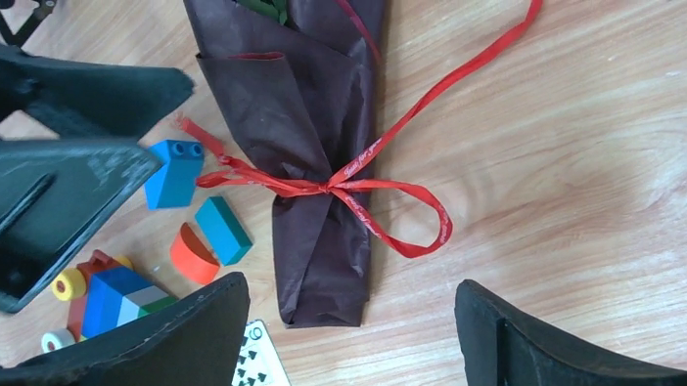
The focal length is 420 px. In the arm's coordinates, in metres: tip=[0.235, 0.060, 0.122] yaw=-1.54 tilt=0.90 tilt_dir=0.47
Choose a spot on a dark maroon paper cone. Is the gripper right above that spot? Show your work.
Dark maroon paper cone: pixel (294, 95)
Going straight down, the gripper lands at: (449, 247)
Offset right in the image ≈ -0.067 m
Offset up in the image ≈ 0.084 m
Image right, in the arm's axes = (cos(yaw), sin(yaw)) = (cos(-1.54), sin(-1.54)) = (0.031, -1.000)
Image up, in the arm's axes = (-sin(yaw), cos(yaw)) = (1.000, 0.031)
Move = offset right × image right + offset up × image up = -0.067 × (0.031, -1.000) + 0.084 × (1.000, 0.031) = (0.082, 0.070) m
Target = tip + move = (0.235, 0.060) + (0.082, 0.070) = (0.317, 0.130) m
Distance to move = √(0.082² + 0.070²) = 0.108 m
Lined up (within 0.02 m)? 0.108 ≥ 0.02, so no
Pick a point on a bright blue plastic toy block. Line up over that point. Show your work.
Bright blue plastic toy block: pixel (231, 243)
Going straight down, the gripper lands at: (449, 247)
Offset right in the image ≈ -0.163 m
Offset up in the image ≈ -0.004 m
Image right, in the arm's axes = (cos(yaw), sin(yaw)) = (cos(-1.54), sin(-1.54)) = (0.031, -1.000)
Image up, in the arm's axes = (-sin(yaw), cos(yaw)) = (1.000, 0.031)
Move = offset right × image right + offset up × image up = -0.163 × (0.031, -1.000) + (-0.004) × (1.000, 0.031) = (-0.009, 0.163) m
Target = tip + move = (0.235, 0.060) + (-0.009, 0.163) = (0.226, 0.223) m
Distance to move = √((-0.009)² + 0.163²) = 0.163 m
Already lined up (within 0.02 m)? 0.163 ≥ 0.02, so no
